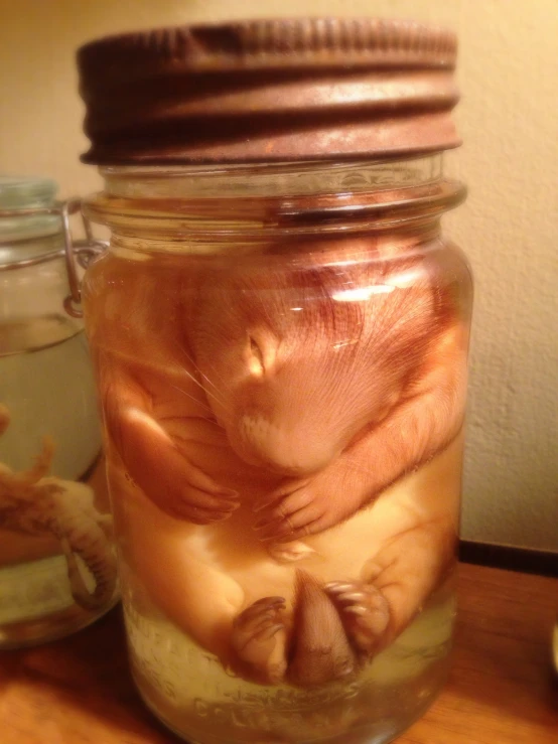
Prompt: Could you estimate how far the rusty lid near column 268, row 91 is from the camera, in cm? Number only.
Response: 21.3

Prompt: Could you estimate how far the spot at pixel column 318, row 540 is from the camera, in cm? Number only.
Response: 24.7

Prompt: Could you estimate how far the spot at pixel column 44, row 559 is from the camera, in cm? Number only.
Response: 31.6

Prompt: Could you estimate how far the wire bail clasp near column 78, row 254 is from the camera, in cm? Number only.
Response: 30.7

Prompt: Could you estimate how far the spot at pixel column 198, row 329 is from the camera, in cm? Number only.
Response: 23.7

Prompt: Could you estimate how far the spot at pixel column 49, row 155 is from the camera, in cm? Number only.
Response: 35.4

